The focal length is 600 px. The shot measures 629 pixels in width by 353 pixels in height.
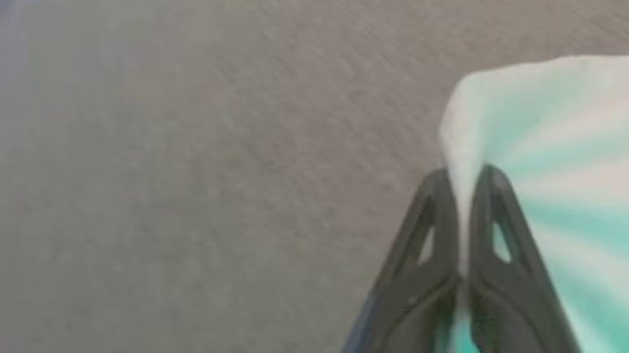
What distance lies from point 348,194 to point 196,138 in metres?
0.07

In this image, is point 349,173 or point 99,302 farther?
point 99,302

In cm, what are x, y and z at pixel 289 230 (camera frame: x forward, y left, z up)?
(17.8, 0.6, -1.5)

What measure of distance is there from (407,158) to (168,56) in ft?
0.43

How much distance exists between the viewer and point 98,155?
24.6 centimetres

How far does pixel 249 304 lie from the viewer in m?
0.17

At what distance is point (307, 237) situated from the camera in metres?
0.17

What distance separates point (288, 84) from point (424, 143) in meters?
0.06

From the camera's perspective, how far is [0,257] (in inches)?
9.54

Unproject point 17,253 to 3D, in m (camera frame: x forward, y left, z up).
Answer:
(0.238, 0.101, -0.026)

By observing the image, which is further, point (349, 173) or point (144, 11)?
point (144, 11)

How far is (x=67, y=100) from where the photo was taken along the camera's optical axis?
0.922 ft

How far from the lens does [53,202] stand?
0.24 m

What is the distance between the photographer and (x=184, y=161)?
8.63 inches

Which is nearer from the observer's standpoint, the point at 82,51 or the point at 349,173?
the point at 349,173

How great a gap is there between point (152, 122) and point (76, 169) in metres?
0.03

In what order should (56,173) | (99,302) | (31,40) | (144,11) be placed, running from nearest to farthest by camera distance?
(99,302) → (56,173) → (144,11) → (31,40)

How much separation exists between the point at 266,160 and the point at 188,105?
53mm

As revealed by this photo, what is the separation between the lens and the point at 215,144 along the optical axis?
0.22 meters

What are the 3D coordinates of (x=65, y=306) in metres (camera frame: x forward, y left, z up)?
(0.210, 0.075, -0.040)

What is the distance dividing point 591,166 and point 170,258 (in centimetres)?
12.7

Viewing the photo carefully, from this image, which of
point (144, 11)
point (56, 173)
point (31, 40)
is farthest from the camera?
point (31, 40)

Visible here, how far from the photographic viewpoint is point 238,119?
0.714ft
